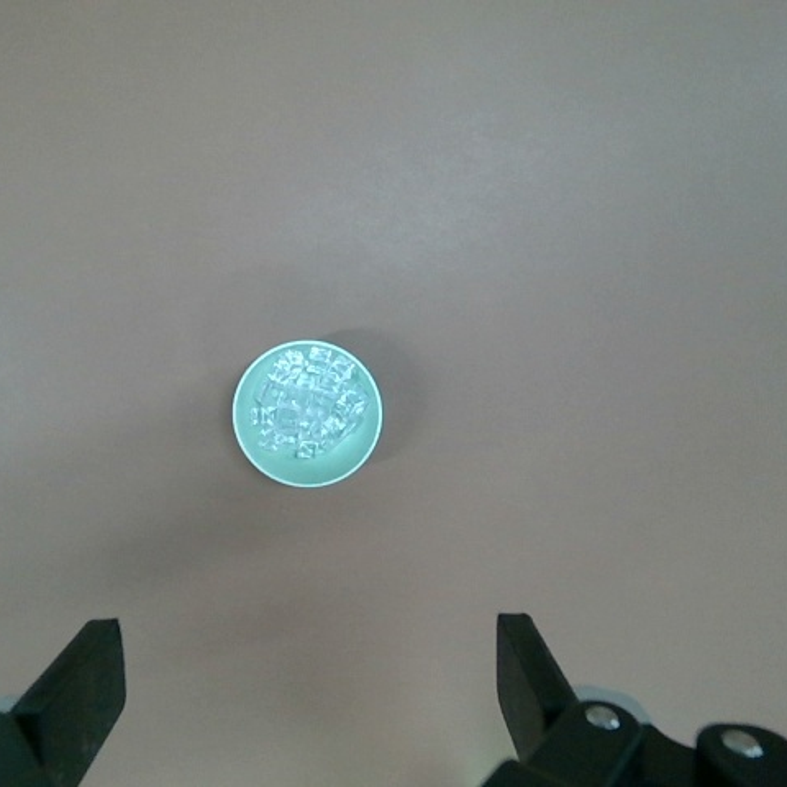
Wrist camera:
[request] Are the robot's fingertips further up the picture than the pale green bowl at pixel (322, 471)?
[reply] No.
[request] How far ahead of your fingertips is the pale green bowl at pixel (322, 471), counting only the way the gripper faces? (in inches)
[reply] 17 inches.
